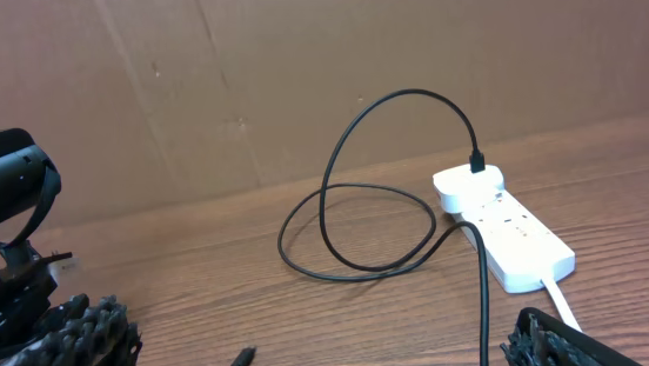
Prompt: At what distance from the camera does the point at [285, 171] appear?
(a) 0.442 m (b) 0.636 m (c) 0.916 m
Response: b

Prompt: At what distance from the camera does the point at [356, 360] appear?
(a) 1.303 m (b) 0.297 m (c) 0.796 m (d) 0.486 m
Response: b

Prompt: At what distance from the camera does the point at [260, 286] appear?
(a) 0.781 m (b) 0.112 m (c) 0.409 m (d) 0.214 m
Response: c

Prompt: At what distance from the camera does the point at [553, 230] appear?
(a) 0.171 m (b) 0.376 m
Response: b

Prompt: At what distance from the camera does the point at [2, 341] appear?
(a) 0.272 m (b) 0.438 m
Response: a

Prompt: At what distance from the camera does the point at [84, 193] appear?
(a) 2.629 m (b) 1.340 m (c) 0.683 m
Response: c

